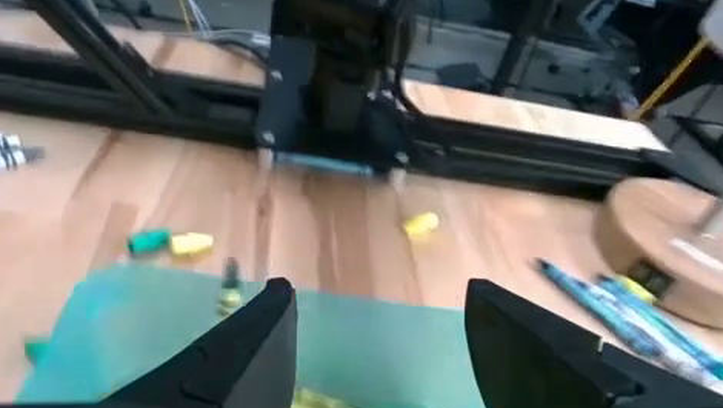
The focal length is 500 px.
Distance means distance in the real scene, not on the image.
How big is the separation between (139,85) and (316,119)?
0.135 metres

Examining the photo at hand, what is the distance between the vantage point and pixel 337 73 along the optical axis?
1.227ft

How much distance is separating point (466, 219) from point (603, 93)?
303.8 cm

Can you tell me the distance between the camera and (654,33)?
8.823 ft

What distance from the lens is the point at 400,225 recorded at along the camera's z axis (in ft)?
1.225

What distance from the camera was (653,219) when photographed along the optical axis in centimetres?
39.9

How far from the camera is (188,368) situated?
6.4 cm

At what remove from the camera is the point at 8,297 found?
250 mm

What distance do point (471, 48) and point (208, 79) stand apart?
2892 millimetres

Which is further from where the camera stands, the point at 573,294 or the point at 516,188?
the point at 516,188

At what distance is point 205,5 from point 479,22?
1.702 metres

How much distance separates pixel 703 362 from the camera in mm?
329

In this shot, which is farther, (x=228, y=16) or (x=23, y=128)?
(x=228, y=16)

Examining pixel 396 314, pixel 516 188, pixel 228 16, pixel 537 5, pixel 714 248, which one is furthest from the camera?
pixel 228 16

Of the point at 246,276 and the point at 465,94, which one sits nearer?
the point at 246,276

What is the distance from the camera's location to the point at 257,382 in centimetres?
6.9

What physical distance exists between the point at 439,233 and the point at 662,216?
0.604ft

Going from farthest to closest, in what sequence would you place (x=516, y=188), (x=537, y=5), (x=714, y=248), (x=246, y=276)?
(x=537, y=5) → (x=516, y=188) → (x=714, y=248) → (x=246, y=276)

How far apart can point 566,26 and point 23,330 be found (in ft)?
11.040

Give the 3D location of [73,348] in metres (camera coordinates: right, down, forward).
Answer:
(-0.109, 0.055, 0.183)

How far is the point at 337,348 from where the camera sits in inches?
9.23

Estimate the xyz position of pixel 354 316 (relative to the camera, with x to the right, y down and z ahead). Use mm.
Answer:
(-3, 50, 223)

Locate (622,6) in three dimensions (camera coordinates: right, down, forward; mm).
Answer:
(1447, -1096, 2840)
